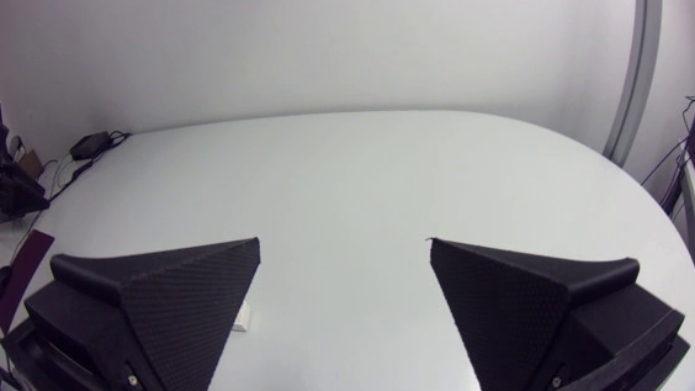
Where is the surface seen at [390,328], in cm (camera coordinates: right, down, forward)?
(4.7, 14.9, 28.6)

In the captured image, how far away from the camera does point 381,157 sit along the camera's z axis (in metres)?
0.53

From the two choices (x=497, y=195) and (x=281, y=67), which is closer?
(x=497, y=195)

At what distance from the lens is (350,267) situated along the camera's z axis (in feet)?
1.17

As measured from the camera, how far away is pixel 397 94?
0.67 m

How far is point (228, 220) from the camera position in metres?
0.44

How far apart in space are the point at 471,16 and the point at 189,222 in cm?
73.9

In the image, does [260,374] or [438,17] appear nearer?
[260,374]

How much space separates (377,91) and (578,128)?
2.161 feet

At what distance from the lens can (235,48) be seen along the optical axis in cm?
61.8

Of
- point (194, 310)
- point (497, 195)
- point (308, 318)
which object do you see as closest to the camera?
point (194, 310)

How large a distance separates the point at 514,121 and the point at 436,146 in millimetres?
254

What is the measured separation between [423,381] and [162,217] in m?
0.51

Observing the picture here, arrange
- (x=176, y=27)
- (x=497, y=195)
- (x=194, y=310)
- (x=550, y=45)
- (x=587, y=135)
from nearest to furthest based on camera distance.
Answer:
(x=194, y=310) → (x=497, y=195) → (x=550, y=45) → (x=176, y=27) → (x=587, y=135)

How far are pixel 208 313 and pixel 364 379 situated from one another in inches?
9.38

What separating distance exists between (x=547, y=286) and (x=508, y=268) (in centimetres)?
1.6

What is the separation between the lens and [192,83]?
693 mm

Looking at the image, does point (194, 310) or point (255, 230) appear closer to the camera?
point (194, 310)

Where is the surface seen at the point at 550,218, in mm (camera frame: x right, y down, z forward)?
(321, 44, 361)

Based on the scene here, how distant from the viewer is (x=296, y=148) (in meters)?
0.59

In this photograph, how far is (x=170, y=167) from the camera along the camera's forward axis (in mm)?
600

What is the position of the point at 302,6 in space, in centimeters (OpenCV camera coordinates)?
(-10.6, -43.4, 53.9)

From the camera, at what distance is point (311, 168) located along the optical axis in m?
0.53
